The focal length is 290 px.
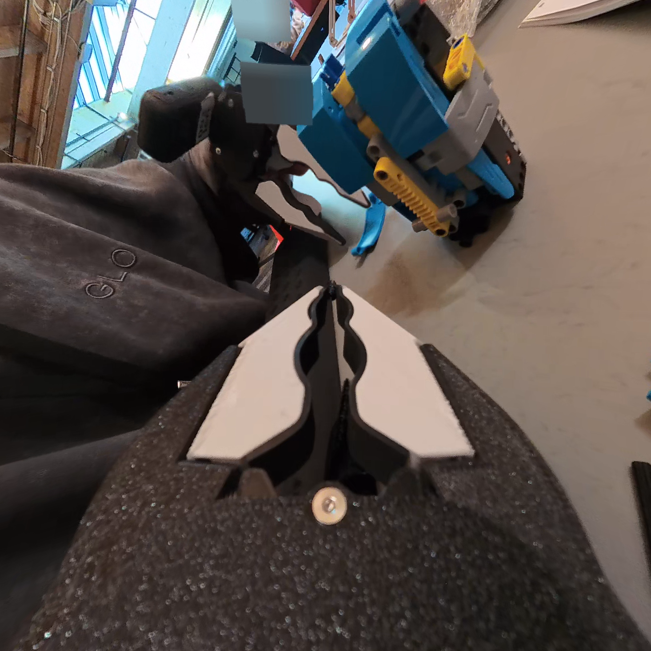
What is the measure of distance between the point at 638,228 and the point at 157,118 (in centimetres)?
27.6

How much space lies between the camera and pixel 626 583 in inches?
3.22

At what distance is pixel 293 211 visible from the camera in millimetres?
288

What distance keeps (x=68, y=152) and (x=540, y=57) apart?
662.3 centimetres

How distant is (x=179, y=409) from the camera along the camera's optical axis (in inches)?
2.96

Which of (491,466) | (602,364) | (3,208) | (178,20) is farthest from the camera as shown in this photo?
(178,20)

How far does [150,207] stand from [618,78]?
0.410m

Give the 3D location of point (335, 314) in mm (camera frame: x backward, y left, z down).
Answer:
(-268, -10, -11)

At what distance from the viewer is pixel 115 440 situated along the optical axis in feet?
0.698

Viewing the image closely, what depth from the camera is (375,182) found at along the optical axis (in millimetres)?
159

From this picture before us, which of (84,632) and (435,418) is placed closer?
(84,632)

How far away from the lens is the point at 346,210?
34.8cm

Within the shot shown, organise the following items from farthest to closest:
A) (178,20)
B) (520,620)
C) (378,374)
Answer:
(178,20) → (378,374) → (520,620)

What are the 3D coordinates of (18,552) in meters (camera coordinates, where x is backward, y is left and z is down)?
(-0.166, 0.165, 0.122)

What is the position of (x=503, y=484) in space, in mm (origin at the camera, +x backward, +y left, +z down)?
(-58, -35, 32)

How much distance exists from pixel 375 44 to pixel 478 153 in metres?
0.067

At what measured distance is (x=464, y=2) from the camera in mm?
252

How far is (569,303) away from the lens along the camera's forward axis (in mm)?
121

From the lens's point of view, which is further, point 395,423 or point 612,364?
point 612,364

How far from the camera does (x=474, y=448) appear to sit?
6.4cm

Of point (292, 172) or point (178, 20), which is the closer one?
point (292, 172)

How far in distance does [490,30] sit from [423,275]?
0.258 m
